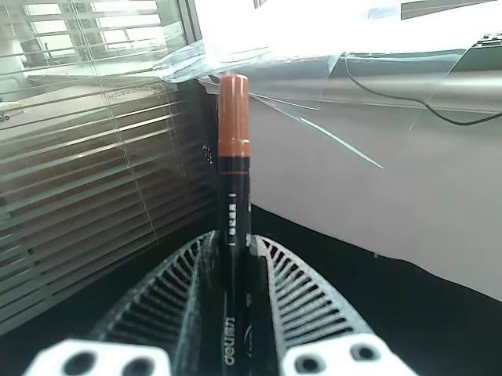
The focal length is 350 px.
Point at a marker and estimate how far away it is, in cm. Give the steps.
Location: (234, 215)
Edge pixels: (218, 225), (249, 225)
Span in pixels = 249 - 218 = 31 px
Physical span ≈ 1.2 cm
Depth = focal length × physical span / span in pixels = 350 × 1.2 / 31 = 13.5 cm
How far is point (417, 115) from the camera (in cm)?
38.3
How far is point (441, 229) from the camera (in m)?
0.439
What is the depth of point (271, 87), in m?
0.481
